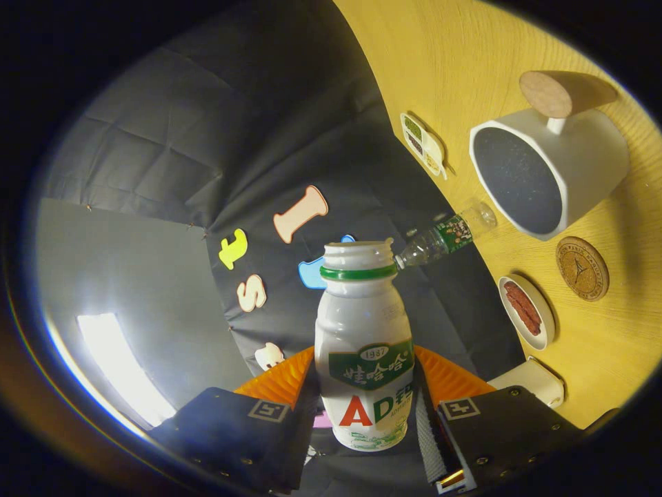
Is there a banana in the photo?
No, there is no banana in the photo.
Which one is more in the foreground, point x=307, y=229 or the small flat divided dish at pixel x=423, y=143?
the small flat divided dish at pixel x=423, y=143
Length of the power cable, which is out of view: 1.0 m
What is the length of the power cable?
1.0 m
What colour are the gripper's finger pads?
Orange
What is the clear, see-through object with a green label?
It is a transparent plastic bottle.
